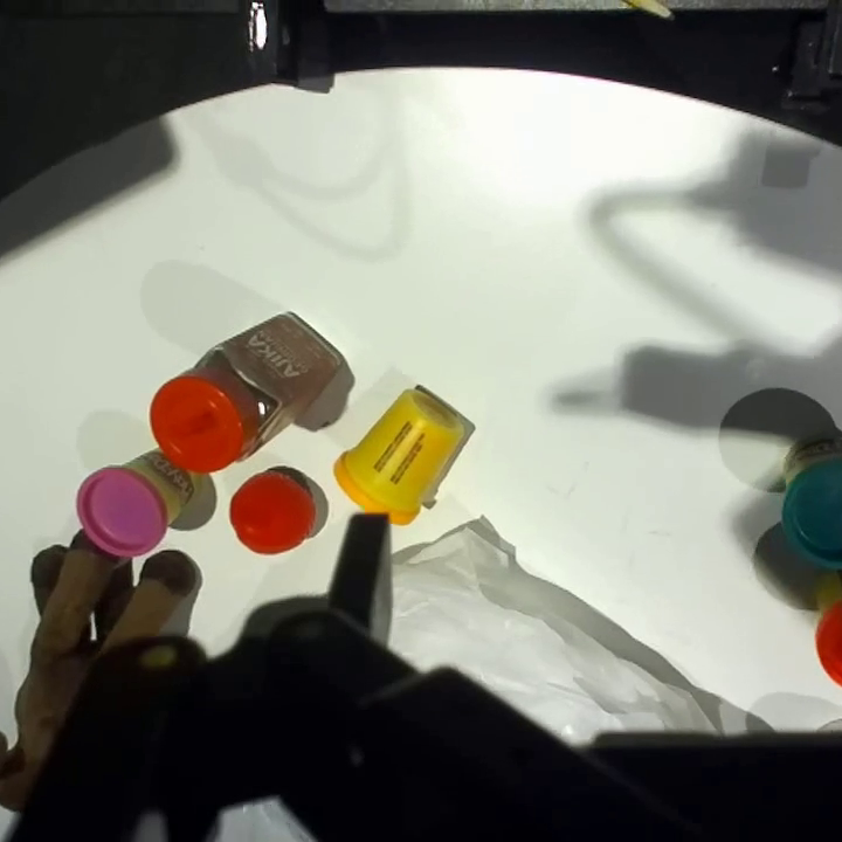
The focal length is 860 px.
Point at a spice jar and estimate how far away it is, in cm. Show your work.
Position in the image: (232, 401)
Edges: (211, 348), (275, 435)
Span in the image = sqrt((275 - 211)^2 + (435 - 348)^2) = 108 px
Actual span ≈ 4.7 cm
Distance from the camera = focal length * actual span / span in the image = 860 * 4.7 / 108 = 37.4 cm
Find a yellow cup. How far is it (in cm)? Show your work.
Position in the image: (388, 469)
Edges: (366, 434), (436, 476)
Span in the image = sqrt((436 - 366)^2 + (476 - 434)^2) = 82 px
Actual span ≈ 4.1 cm
Distance from the camera = focal length * actual span / span in the image = 860 * 4.1 / 82 = 43.0 cm
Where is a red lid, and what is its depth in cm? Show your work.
Position in the image: (274, 512)
Edges: (242, 543), (301, 484)
Span in the image = sqrt((301 - 242)^2 + (543 - 484)^2) = 83 px
Actual span ≈ 4.4 cm
Distance from the camera = focal length * actual span / span in the image = 860 * 4.4 / 83 = 45.6 cm
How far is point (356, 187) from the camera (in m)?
0.426
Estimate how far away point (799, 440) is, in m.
0.418
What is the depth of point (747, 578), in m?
0.450
